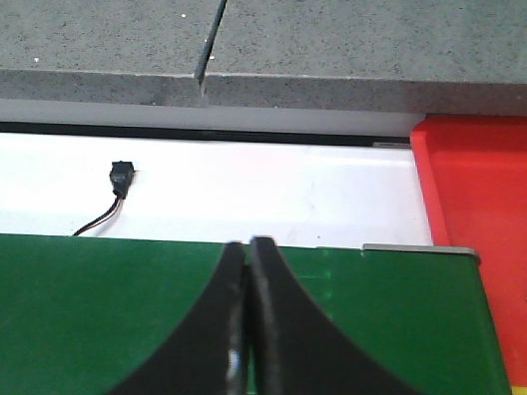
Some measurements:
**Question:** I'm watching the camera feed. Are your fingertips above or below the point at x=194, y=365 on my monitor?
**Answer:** Above

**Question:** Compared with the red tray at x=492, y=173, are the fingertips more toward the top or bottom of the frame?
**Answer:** Bottom

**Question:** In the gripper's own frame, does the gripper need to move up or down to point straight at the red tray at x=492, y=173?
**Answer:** Down

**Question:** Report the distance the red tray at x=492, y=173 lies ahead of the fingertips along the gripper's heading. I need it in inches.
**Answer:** 13.6 inches

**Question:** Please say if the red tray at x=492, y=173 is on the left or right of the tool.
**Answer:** Right

